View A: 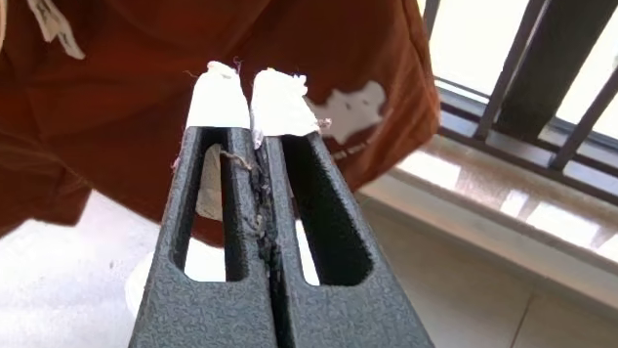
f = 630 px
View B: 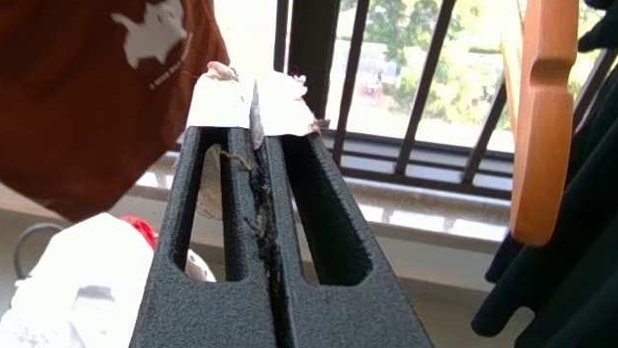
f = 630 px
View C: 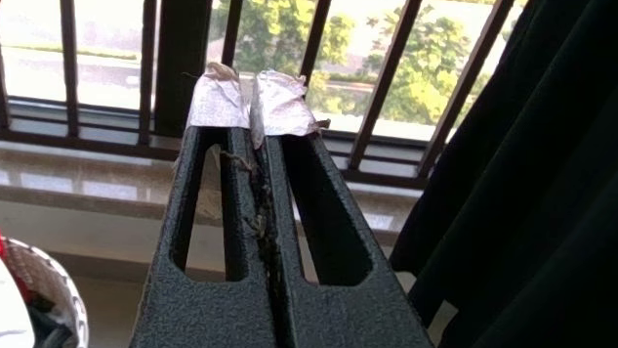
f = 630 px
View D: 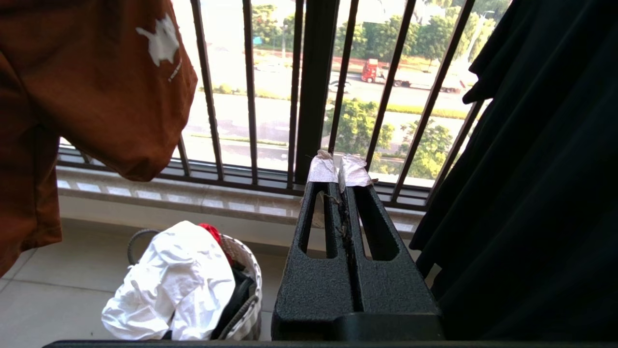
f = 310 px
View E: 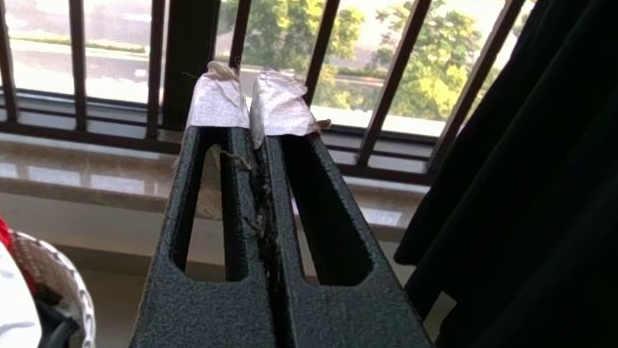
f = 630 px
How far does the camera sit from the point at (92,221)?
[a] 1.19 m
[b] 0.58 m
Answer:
a
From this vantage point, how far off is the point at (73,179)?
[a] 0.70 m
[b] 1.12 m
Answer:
b
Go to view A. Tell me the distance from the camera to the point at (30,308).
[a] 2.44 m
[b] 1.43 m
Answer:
b
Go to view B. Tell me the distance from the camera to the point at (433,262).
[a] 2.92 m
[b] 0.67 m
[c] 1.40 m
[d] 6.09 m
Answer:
c
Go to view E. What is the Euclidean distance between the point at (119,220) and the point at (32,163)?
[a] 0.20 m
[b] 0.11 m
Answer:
a
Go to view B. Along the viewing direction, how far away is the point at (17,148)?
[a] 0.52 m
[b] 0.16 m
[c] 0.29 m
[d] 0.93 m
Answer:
a
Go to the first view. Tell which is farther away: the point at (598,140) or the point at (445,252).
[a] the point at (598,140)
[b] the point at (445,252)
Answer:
b
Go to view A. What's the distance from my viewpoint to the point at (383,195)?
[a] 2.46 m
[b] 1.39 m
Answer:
b
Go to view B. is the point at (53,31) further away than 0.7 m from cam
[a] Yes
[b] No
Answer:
b
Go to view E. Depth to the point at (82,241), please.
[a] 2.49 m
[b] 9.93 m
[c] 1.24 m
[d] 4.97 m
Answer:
c
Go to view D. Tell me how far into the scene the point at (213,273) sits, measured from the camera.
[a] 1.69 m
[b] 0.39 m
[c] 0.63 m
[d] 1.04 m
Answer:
c
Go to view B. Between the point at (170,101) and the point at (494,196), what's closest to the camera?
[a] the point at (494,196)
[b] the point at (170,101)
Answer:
b
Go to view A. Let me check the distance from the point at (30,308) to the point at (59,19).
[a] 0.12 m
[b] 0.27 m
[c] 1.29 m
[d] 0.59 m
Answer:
c
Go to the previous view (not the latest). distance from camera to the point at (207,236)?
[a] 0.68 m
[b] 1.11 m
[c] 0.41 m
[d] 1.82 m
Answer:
a
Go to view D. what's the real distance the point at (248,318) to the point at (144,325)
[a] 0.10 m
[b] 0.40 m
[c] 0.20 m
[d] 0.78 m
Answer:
c
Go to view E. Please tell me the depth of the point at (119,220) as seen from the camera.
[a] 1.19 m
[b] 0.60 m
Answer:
a
